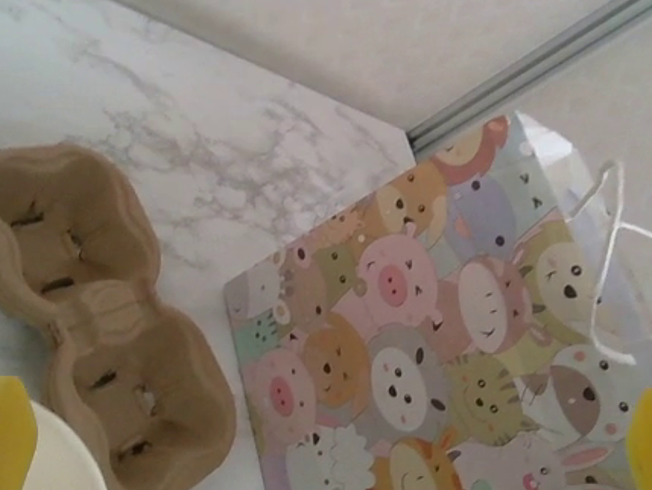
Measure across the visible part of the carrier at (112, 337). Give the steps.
True span ≈ 21.4 cm
Edges: (11, 147), (192, 487)
Span in pixels = √((192 − 11)² + (487 − 147)²) = 385 px
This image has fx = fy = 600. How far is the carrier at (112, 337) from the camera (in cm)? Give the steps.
Depth = focal length × true span / span in pixels = 600 × 21.4 / 385 = 33.4 cm
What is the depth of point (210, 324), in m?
0.459
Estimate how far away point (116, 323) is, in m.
0.332
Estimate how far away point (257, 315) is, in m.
0.455
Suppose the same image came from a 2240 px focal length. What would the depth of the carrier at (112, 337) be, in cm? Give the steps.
Depth = focal length × true span / span in pixels = 2240 × 21.4 / 385 = 124.5 cm
